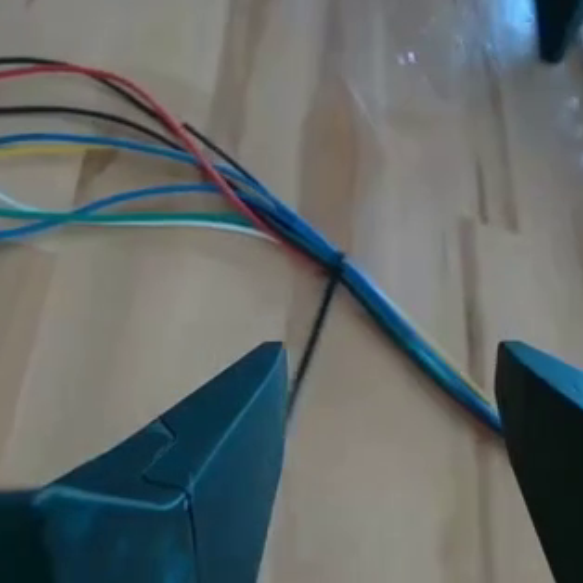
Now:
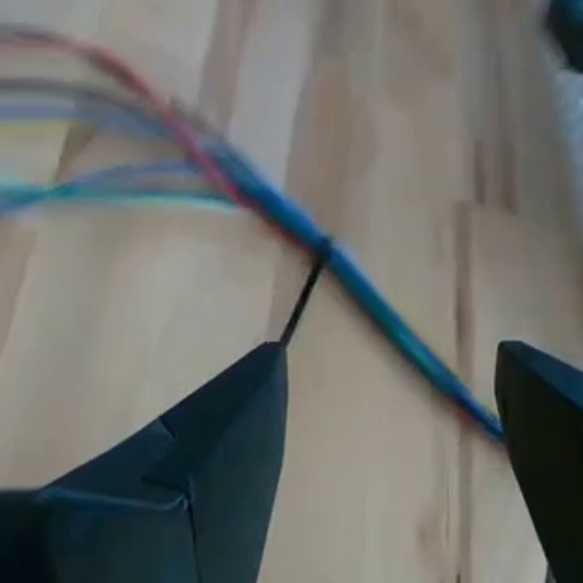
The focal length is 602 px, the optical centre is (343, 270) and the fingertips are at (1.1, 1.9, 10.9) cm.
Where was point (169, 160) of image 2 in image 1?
[184, 182]
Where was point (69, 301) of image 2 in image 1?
[90, 321]
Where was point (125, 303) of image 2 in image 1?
[145, 321]
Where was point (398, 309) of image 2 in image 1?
[411, 323]
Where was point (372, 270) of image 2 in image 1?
[383, 285]
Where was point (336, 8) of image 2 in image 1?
[338, 36]
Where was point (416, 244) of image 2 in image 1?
[425, 261]
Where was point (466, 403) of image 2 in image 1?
[482, 413]
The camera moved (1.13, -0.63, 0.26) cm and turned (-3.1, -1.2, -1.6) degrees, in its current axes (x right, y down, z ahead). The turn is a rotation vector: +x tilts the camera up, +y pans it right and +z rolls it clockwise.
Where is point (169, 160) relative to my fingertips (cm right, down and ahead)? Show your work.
Same point in image 1: (184, 182)
Lens distortion: small
Without the rotation = (184, 182) rotated by (3.1, 1.2, 1.6) degrees = (199, 145)
Disparity in x = 199 − 169 = 30 px
Pixels from centre = 199 − 343 = -144 px
Depth = (focal length × move right − pixels from centre × move ahead) ÷ disparity = (602 × 1.13 − (-144) × 0.26) ÷ 30 = (680.26 − (-37.44)) ÷ 30 = 717.7 ÷ 30 = 23.9 cm
Right of the camera = (x − centre x) × depth ÷ focal length = (169 − 343) × 23.9 ÷ 602 = -6.9 cm
Down from the camera = (y − centre y) × depth ÷ focal length = (160 − 270) × 23.9 ÷ 602 = -4.4 cm
From the fingertips = (right, down, depth) − fingertips = (-6.9, -4.4, 23.9) − (1.1, 1.9, 10.9) = (-8.0, -6.3, 13.0) cm
Between the fingers? no
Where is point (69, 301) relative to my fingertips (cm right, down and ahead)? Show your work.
Same point in image 1: (90, 321)
Lens distortion: small
Without the rotation = (90, 321) rotated by (3.1, 1.2, 1.6) degrees = (105, 281)
Disparity in x = 105 − 69 = 36 px
Pixels from centre = 105 − 343 = -238 px
Depth = (focal length × move right − pixels from centre × move ahead) ÷ disparity = (602 × 1.13 − (-238) × 0.26) ÷ 36 = (680.26 − (-61.88)) ÷ 36 = 742.14 ÷ 36 = 20.6 cm
Right of the camera = (x − centre x) × depth ÷ focal length = (69 − 343) × 20.6 ÷ 602 = -9.4 cm
Down from the camera = (y − centre y) × depth ÷ focal length = (301 − 270) × 20.6 ÷ 602 = 1.1 cm
From the fingertips = (right, down, depth) − fingertips = (-9.4, 1.1, 20.6) − (1.1, 1.9, 10.9) = (-10.5, -0.8, 9.7) cm
Between the fingers? no
